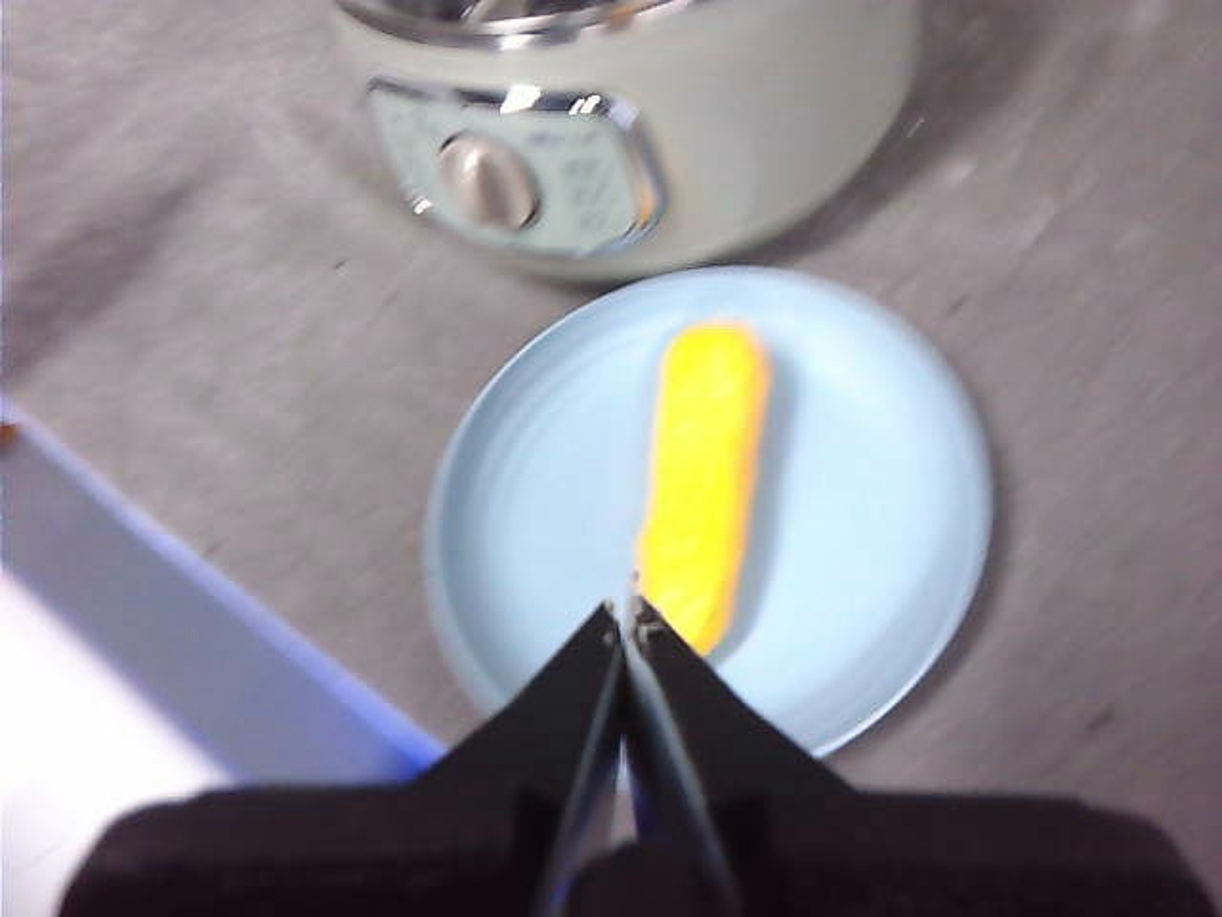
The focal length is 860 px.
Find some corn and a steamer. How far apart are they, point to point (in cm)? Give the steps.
Corn: at (703, 482), depth ≈ 30.1 cm
Steamer: at (762, 134), depth ≈ 31.7 cm
Offset in the image plane ≈ 12.9 cm
Depth offset = 31.7 - 30.1 = 1.6 cm
Total distance = √(offset in the image plane² + depth offset²) = √(12.9² + 1.6²) = 13.0 cm
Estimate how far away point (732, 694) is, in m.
0.10
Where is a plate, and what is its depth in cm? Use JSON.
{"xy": [879, 478], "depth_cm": 32.0}
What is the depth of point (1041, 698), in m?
0.28
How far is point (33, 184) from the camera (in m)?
0.54
